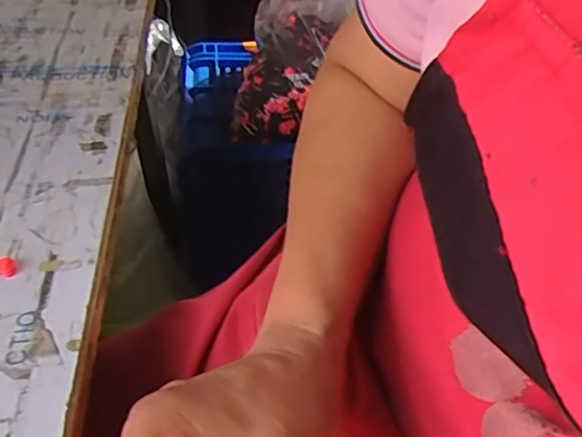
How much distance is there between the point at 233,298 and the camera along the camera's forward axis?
459 mm

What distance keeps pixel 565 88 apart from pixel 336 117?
0.191 meters

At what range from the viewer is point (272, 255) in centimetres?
47.5

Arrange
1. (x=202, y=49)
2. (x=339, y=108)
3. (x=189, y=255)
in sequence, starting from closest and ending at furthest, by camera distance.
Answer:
(x=339, y=108), (x=189, y=255), (x=202, y=49)

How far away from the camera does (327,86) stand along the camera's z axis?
382mm

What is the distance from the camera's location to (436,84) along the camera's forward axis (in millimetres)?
231

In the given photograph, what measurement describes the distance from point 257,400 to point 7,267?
290 mm

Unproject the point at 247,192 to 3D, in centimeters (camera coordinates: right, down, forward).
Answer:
(-6.5, -3.8, 89.6)

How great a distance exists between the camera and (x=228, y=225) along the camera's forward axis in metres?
0.918

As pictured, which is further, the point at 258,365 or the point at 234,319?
the point at 234,319

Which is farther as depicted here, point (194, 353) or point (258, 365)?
point (194, 353)

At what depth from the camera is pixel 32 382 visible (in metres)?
0.376

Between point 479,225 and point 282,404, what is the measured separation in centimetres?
9.9

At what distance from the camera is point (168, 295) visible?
36.03 inches

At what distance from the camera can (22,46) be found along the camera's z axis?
2.209 feet

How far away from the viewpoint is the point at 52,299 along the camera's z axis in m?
0.424

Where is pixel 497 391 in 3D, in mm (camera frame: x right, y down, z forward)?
(80, 67, 224)

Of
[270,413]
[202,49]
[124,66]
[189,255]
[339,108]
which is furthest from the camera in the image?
[202,49]

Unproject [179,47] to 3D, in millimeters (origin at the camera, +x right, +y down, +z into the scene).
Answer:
(-191, -293, 1041)

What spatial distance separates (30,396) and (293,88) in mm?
548

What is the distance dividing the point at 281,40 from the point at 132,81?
31.2 centimetres

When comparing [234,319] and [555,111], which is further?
[234,319]

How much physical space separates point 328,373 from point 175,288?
698 mm
